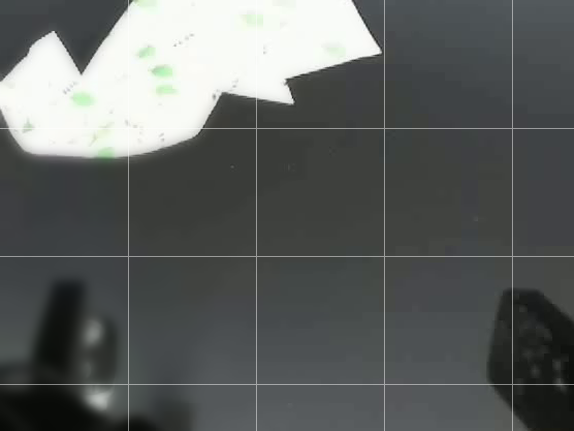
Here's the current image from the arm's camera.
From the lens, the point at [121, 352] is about 703 millimeters away.
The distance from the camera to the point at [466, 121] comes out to 616 millimeters.
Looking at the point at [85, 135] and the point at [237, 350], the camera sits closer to the point at [85, 135].
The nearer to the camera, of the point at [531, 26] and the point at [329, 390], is the point at [531, 26].
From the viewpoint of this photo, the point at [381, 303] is 697 millimeters away.
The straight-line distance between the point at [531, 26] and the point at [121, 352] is 438 millimeters.
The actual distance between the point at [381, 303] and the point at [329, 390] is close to 109 millimeters.
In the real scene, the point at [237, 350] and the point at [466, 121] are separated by 285 millimeters, point to point.
